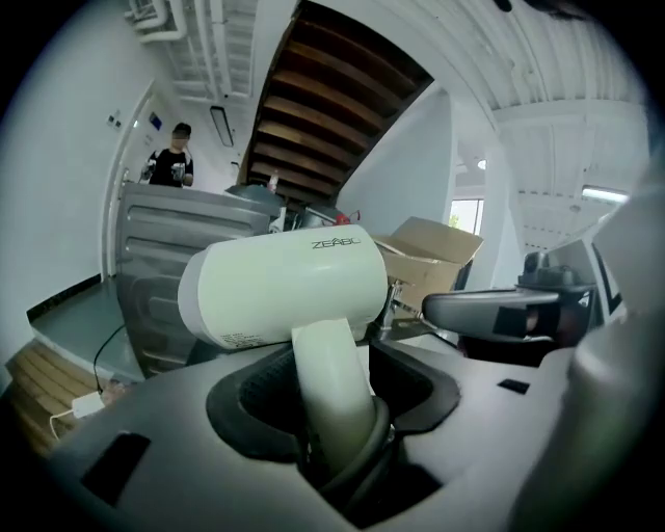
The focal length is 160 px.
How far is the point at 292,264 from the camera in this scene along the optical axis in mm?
81

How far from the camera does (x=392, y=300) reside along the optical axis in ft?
1.512

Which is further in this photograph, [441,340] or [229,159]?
[229,159]

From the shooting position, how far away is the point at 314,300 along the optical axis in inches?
3.09

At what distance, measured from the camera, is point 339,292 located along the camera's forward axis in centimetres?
8.2

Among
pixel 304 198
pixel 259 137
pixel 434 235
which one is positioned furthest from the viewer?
pixel 304 198

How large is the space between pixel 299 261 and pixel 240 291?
1.33 inches

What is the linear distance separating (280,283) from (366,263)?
0.048m

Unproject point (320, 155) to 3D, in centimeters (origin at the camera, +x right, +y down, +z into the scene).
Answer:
(-15.9, -132.2, 164.9)

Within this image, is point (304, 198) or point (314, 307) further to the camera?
point (304, 198)

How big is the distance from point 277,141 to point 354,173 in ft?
3.494

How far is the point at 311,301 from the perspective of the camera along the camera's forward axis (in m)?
0.078

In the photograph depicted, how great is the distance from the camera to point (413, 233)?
0.998 meters

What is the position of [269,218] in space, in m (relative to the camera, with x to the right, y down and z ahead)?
(-0.189, -0.138, 0.433)

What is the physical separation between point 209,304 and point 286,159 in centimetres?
204.6

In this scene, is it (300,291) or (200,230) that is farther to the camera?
(200,230)

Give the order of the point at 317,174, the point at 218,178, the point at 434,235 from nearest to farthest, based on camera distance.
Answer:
1. the point at 434,235
2. the point at 317,174
3. the point at 218,178

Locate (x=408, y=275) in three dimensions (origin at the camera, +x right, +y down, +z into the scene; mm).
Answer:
(264, 37, 521)

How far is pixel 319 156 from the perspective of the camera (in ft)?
5.486

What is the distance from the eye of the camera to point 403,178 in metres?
1.223

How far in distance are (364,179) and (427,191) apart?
960mm

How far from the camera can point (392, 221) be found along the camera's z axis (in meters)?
1.316

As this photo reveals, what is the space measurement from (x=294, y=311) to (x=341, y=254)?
0.040 meters
